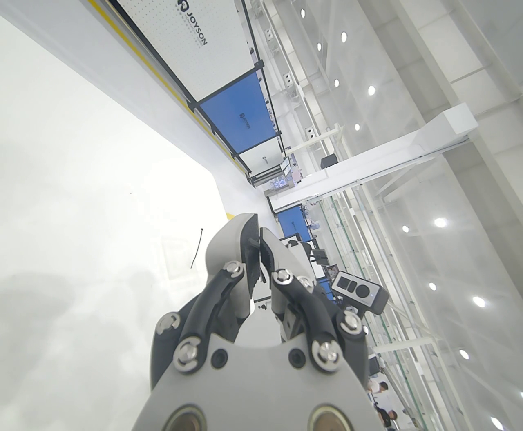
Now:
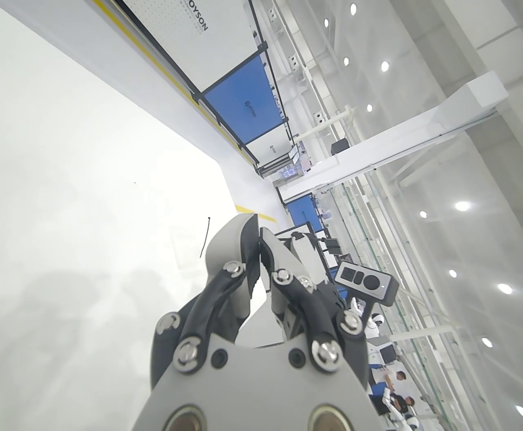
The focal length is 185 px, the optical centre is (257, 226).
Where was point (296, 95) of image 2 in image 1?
[289, 110]
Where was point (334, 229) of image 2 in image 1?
[322, 240]
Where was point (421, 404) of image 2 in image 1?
[403, 417]
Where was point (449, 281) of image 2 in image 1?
[429, 294]
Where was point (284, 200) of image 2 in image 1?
[275, 209]
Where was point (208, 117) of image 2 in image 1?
[203, 126]
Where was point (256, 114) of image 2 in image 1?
[250, 126]
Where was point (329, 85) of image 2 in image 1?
[320, 103]
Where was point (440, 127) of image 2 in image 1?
[420, 149]
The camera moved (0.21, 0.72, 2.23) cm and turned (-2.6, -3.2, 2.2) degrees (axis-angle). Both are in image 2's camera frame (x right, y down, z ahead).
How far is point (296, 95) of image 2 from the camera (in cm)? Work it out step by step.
In image 1: (289, 110)
Lens distortion: small
With the camera's turn undone = (289, 110) rotated by (2.6, 3.2, -2.2) degrees = (296, 95)
Parallax in x = 296 - 296 = 0 px, too small to triangulate
Estimated depth ≈ 474.6 cm
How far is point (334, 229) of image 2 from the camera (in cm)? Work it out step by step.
In image 1: (322, 240)
Lens distortion: small
With the camera's turn undone = (322, 240) rotated by (2.6, 3.2, -2.2) degrees = (334, 229)
Parallax in x = 334 - 334 = 0 px, too small to triangulate
Estimated depth ≈ 515.8 cm
